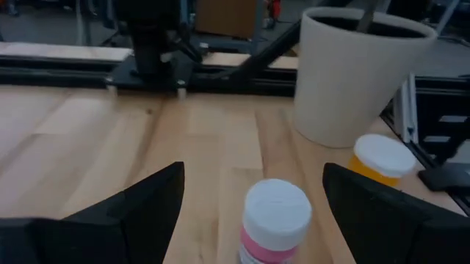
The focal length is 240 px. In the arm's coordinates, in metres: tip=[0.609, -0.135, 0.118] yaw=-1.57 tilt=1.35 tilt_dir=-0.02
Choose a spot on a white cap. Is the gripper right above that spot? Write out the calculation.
White cap: at (277, 207)
Spot straight below the gripper: (250, 225)
Offset right in the picture: about 0.016 m
Offset up in the picture: about 0.009 m
Picture right, in the arm's axes = (cos(yaw), sin(yaw)) = (cos(-1.57), sin(-1.57)) = (0.001, -1.000)
Picture up, in the arm's axes = (-sin(yaw), cos(yaw)) = (1.000, 0.001)
Move = offset right * picture right + offset up * picture up = 0.016 * (0.001, -1.000) + 0.009 * (1.000, 0.001) = (0.009, -0.016) m
Goal = tip + move = (0.609, -0.135) + (0.009, -0.016) = (0.618, -0.151) m
Distance to move = sqrt(0.009^2 + (-0.016)^2) = 0.018 m
Lined up (within 0.02 m)? 0.018 < 0.02, so yes
